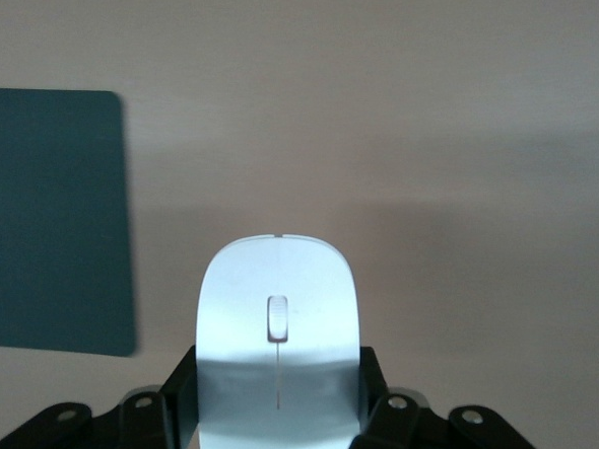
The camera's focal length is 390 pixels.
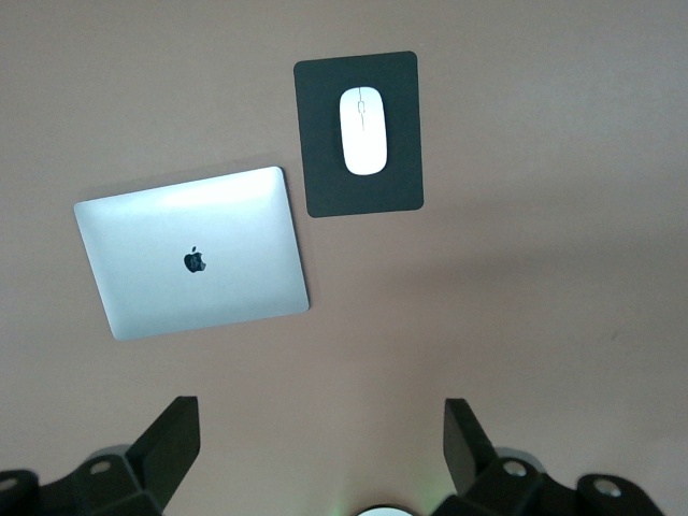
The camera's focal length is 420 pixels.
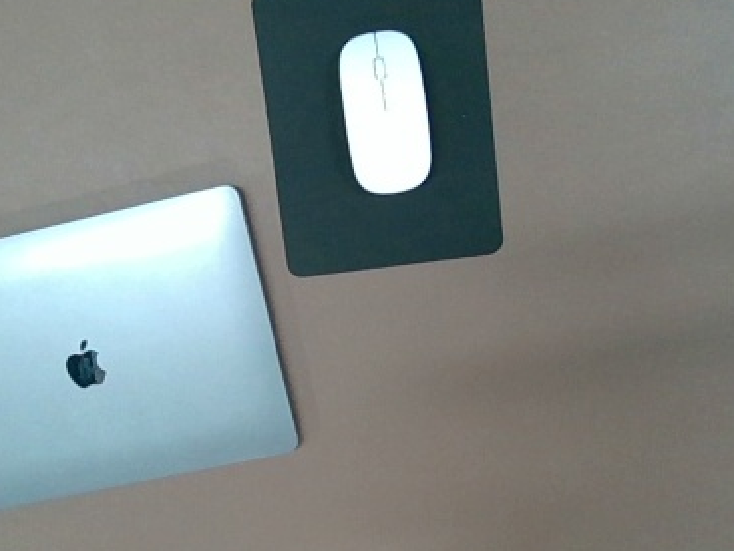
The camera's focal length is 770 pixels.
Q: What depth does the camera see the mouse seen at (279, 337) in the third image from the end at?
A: Roughly 134 millimetres
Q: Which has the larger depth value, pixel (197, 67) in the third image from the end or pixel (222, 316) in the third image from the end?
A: Pixel (197, 67) in the third image from the end
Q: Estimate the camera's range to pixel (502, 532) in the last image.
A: Roughly 619 millimetres
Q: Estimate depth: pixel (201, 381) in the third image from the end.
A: Roughly 136 millimetres
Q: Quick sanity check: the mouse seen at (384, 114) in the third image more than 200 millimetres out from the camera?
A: Yes
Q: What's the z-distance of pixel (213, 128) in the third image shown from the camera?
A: Roughly 585 millimetres
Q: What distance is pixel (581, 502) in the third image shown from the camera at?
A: Roughly 616 millimetres
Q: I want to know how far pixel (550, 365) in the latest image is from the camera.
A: Roughly 604 millimetres
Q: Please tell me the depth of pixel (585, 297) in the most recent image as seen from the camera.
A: Roughly 599 millimetres
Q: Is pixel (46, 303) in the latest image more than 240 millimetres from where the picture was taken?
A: Yes
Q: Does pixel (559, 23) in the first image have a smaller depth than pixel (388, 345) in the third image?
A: Yes
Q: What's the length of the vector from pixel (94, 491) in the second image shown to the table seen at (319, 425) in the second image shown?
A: Roughly 604 millimetres
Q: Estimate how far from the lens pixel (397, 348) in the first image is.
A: Roughly 301 millimetres
